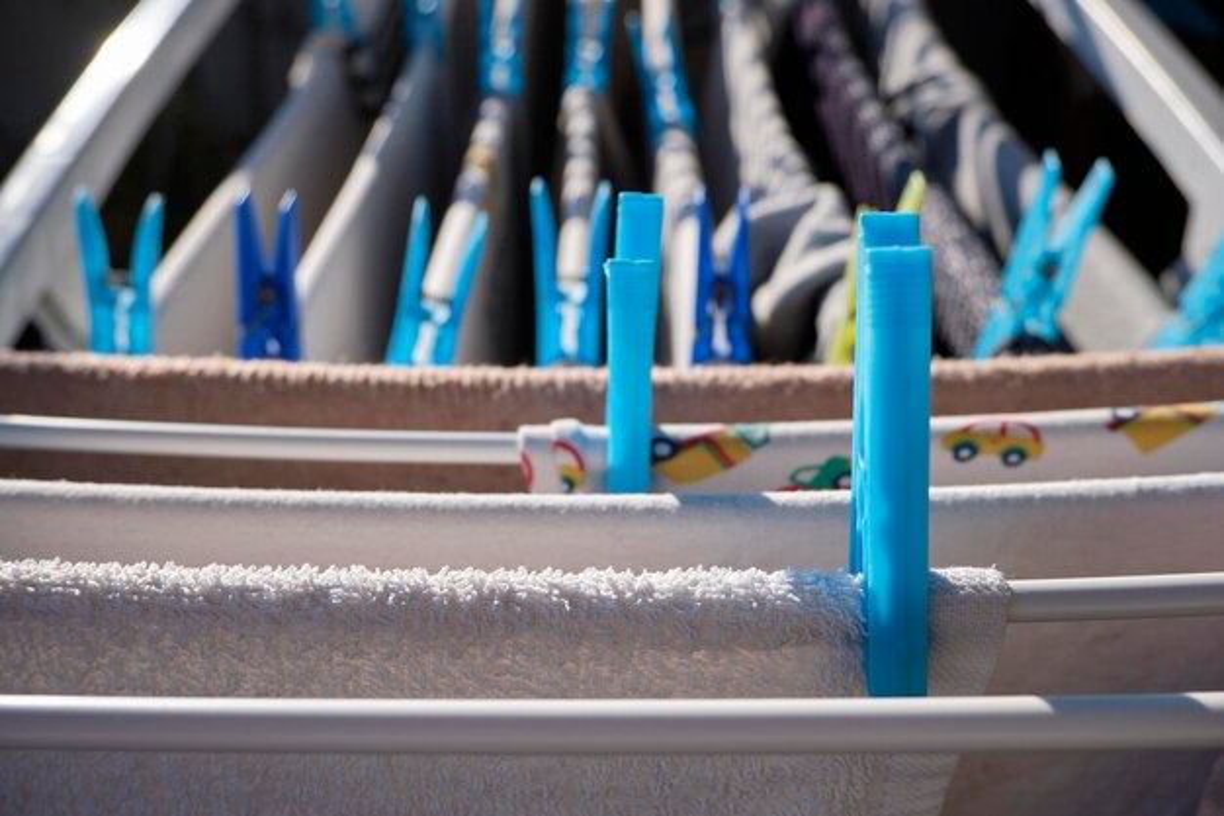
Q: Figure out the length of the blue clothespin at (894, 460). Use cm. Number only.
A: 7.5
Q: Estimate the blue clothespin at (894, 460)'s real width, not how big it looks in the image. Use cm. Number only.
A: 1.2
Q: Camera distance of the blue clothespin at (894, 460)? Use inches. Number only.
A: 10.6
